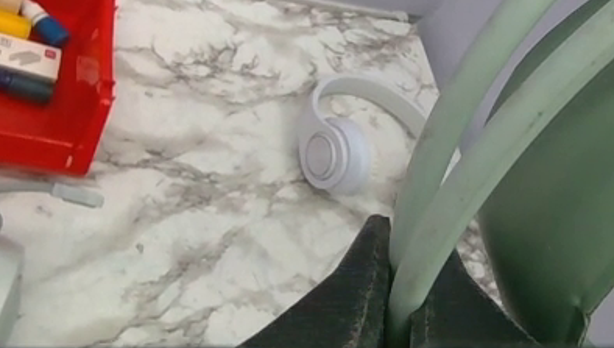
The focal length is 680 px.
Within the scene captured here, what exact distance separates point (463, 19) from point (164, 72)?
1.451 ft

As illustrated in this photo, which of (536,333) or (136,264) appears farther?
(136,264)

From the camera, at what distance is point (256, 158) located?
28.21 inches

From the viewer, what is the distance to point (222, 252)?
653mm

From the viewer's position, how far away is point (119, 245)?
60.5 cm

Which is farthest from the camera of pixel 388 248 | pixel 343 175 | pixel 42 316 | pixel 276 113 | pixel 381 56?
pixel 381 56

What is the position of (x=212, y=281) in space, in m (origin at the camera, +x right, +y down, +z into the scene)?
(-0.080, 0.096, 0.637)

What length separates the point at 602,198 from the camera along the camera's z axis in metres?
0.10

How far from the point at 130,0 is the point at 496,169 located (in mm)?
670

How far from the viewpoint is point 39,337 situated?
546 mm

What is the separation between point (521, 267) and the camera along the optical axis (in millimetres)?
110

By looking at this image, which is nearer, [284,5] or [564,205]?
[564,205]

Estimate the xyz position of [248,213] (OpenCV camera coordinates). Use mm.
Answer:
(-53, 37, 685)

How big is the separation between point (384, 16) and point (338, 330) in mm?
888

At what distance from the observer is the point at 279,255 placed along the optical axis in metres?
0.69

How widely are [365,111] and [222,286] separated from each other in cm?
30.2

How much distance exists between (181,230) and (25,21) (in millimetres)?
219

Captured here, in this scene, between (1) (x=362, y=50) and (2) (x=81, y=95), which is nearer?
(2) (x=81, y=95)

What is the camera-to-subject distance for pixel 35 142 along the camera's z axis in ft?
1.81

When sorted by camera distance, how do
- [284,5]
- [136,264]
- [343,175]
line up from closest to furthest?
[136,264]
[343,175]
[284,5]

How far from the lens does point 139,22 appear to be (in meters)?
0.71

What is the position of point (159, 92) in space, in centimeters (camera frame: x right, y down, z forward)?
(-13.7, -7.9, 68.6)
